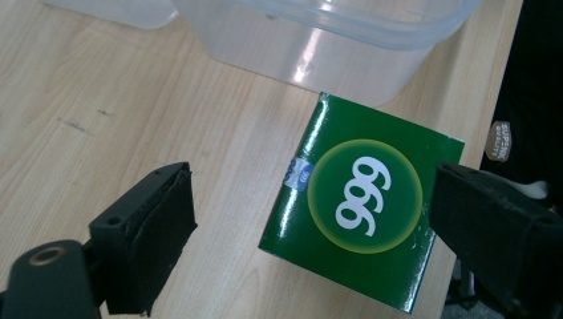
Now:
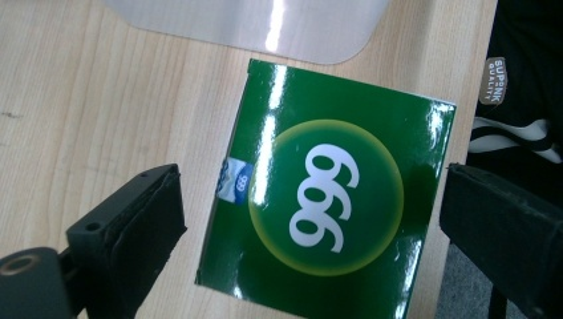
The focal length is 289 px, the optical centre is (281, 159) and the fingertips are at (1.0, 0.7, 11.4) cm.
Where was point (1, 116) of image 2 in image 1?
[97, 113]
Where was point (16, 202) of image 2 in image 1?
[93, 183]
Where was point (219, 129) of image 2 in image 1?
[271, 145]
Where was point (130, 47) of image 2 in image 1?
[209, 73]
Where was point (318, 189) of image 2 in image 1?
[360, 187]
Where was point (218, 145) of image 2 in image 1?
[268, 157]
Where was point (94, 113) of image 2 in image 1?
[171, 120]
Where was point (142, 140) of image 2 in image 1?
[206, 146]
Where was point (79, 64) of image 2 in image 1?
[166, 81]
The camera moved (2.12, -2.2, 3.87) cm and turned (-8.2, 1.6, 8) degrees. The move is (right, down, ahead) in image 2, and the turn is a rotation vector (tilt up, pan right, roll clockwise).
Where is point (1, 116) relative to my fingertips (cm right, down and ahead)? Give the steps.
Match in image 1: (97, 113)
Lens distortion: small
Without the rotation = (97, 113) rotated by (8.2, -1.6, -8) degrees = (72, 96)
Disparity in x = 72 - 1 = 71 px
Pixels from centre = 72 - 281 = -209 px
Depth = (focal length × move right - pixels from centre × move ahead) / disparity = (289 × 2.12 - (-209) × 3.87) / 71 = (612.68 - (-808.83)) / 71 = 1421.51 / 71 = 20.0 cm
Right of the camera = (x - centre x) × depth / focal length = (1 - 281) × 20.0 / 289 = -19.4 cm
Down from the camera = (y - centre y) × depth / focal length = (116 - 159) × 20.0 / 289 = -3.0 cm
Offset = (right, down, depth) - fingertips = (-19.4, -3.0, 20.0) - (1.0, 0.7, 11.4) = (-20.4, -3.7, 8.6) cm
Between the fingers? no
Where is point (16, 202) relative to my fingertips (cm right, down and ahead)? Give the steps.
Match in image 1: (93, 183)
Lens distortion: small
Without the rotation = (93, 183) rotated by (8.2, -1.6, -8) degrees = (85, 169)
Disparity in x = 85 - 16 = 69 px
Pixels from centre = 85 - 281 = -196 px
Depth = (focal length × move right - pixels from centre × move ahead) / disparity = (289 × 2.12 - (-196) × 3.87) / 69 = (612.68 - (-758.52)) / 69 = 1371.2 / 69 = 19.9 cm
Right of the camera ≈ -18.4 cm
Down from the camera ≈ 3.0 cm
Offset = (right, down, depth) - fingertips = (-18.4, 3.0, 19.9) - (1.0, 0.7, 11.4) = (-19.4, 2.3, 8.5) cm
Between the fingers? no
